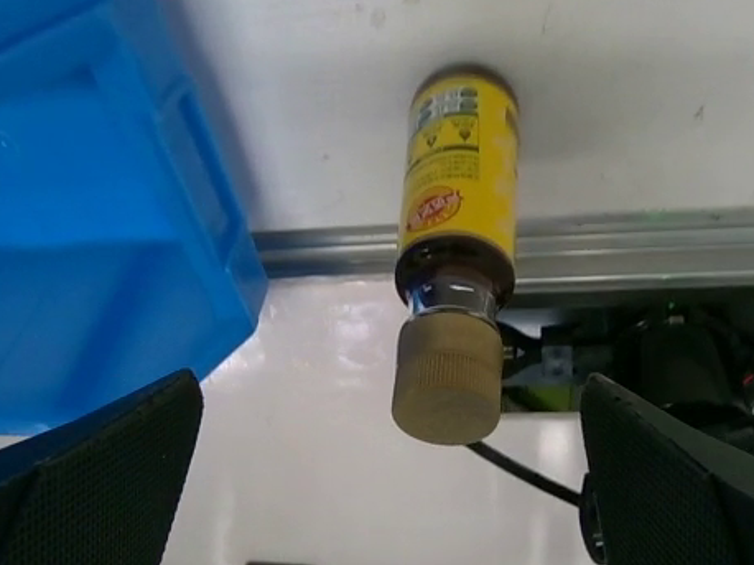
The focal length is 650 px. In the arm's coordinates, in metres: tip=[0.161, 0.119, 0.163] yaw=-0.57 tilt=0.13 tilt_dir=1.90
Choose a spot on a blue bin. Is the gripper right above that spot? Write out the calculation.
Blue bin: pixel (74, 262)
Spot straight below the gripper: (422, 192)
Offset right in the image ≈ -0.186 m
Offset up in the image ≈ -0.101 m
Image right, in the arm's axes = (cos(yaw), sin(yaw)) = (cos(-0.57), sin(-0.57)) = (0.842, -0.540)
Image up, in the arm's axes = (-sin(yaw), cos(yaw)) = (0.540, 0.842)
Move = offset right × image right + offset up × image up = -0.186 × (0.842, -0.540) + (-0.101) × (0.540, 0.842) = (-0.211, 0.015) m
Target = tip + move = (0.161, 0.119) + (-0.211, 0.015) = (-0.050, 0.134) m
Distance to move = √((-0.211)² + 0.015²) = 0.212 m
Lined up (within 0.02 m)? 0.212 ≥ 0.02, so no
